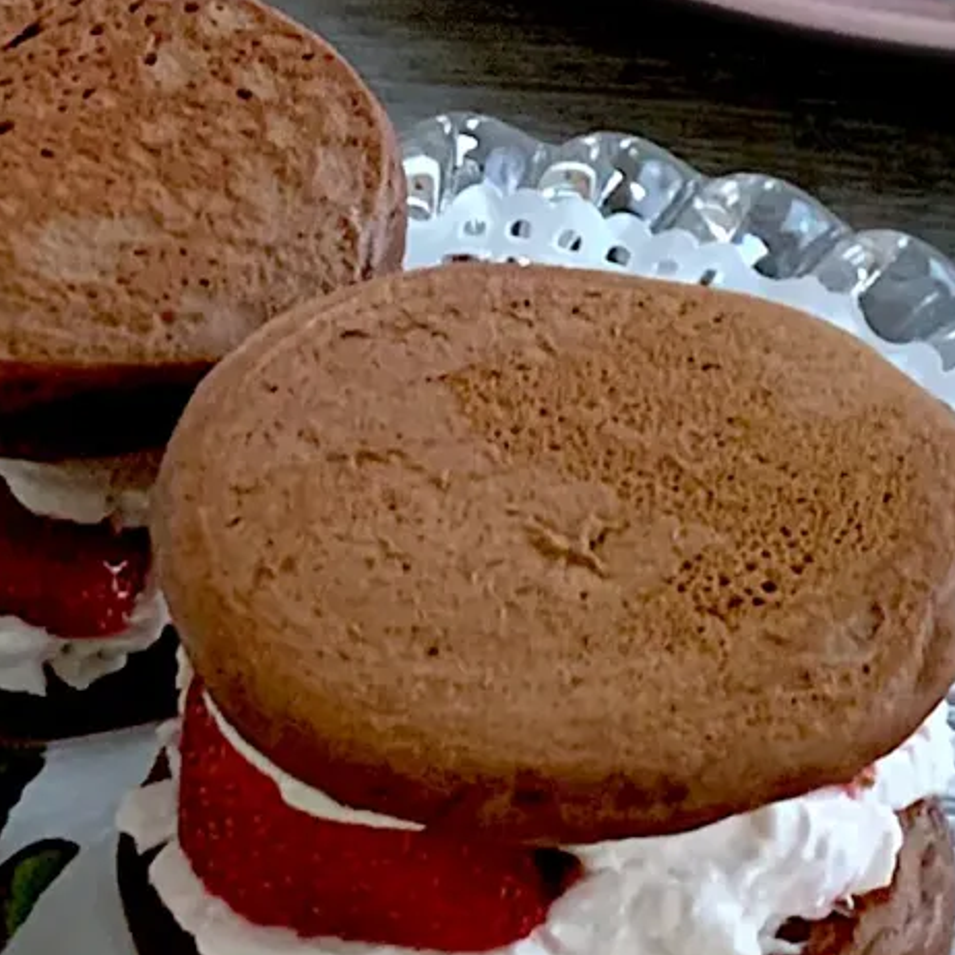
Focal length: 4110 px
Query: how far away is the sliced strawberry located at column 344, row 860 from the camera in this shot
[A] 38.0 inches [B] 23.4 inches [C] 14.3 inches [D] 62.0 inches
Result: C
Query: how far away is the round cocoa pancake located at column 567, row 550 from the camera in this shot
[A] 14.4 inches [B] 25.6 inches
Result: A
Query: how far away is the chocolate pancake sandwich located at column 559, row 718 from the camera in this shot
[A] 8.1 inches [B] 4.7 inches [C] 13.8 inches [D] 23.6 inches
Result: C
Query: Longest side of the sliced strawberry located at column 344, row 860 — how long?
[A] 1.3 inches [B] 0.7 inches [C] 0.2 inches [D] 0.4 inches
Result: A
